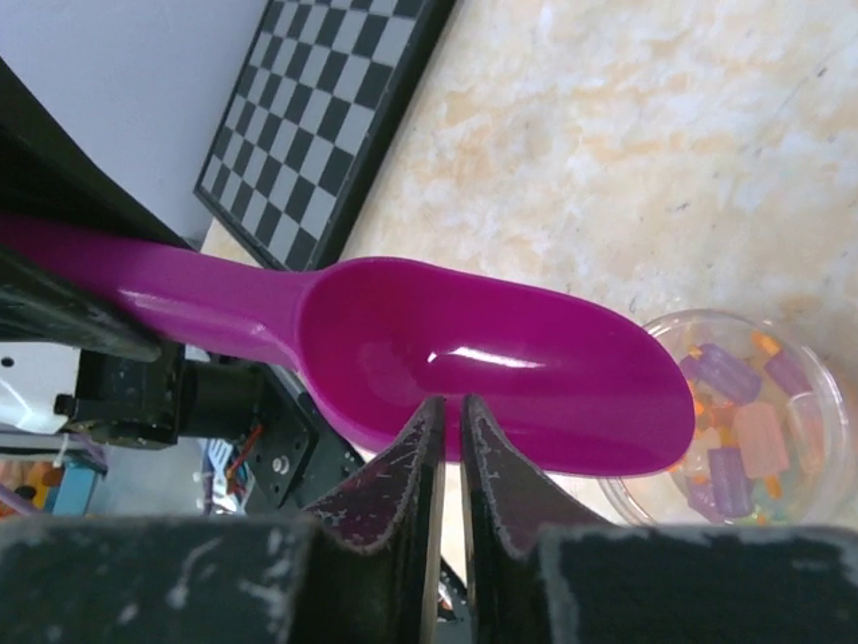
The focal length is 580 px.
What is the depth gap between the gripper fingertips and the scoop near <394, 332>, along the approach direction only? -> 0.031 m
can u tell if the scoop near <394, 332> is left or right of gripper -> left
